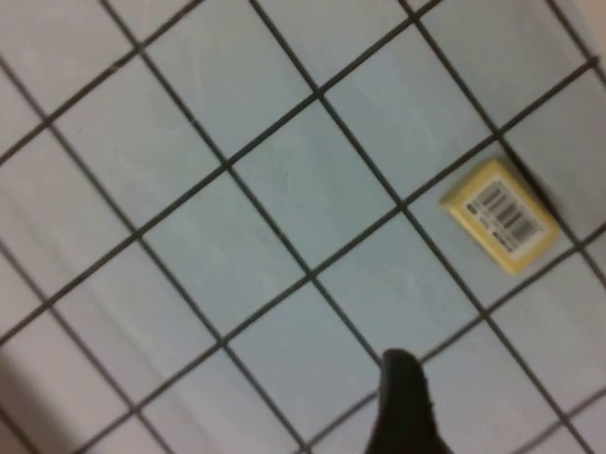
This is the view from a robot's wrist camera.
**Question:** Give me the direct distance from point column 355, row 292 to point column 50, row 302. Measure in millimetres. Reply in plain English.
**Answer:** Straight line: 119 mm.

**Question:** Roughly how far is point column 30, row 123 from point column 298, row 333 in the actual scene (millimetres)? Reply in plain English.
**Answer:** Roughly 132 mm in a straight line.

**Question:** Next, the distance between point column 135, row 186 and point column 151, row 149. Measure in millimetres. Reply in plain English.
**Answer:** 17 mm

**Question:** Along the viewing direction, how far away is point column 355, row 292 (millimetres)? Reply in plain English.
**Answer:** About 220 mm from the camera.

